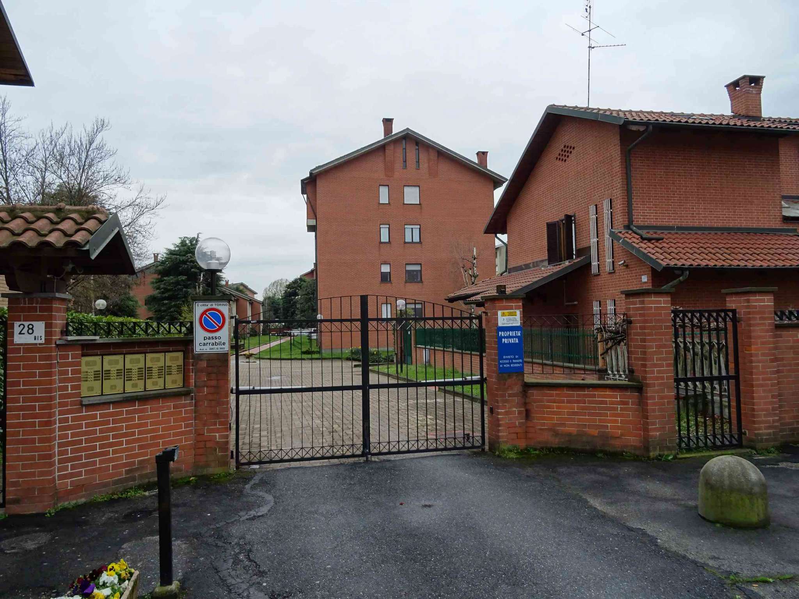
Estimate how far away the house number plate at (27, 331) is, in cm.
525.8
